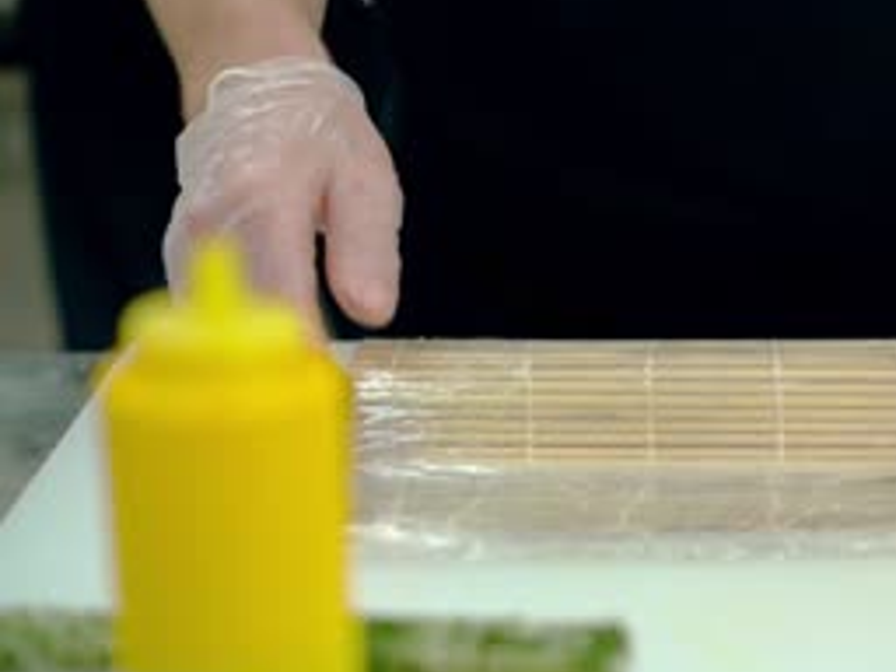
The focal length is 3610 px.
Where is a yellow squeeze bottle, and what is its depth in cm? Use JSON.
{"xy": [239, 509], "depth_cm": 104.4}
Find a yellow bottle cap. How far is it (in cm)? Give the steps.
Location: (211, 316)
Endpoints: (124, 316), (299, 320)
Span in the image = √((299 − 124)² + (320 − 316)²) = 175 px
Real span ≈ 5.1 cm
Distance from the camera = focal length × real span / span in the image = 3610 × 5.1 / 175 = 105.2 cm
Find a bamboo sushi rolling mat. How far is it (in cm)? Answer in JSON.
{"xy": [694, 446], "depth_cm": 151.5}
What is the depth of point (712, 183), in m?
1.786
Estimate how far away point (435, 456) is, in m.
1.504
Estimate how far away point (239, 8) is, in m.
1.648
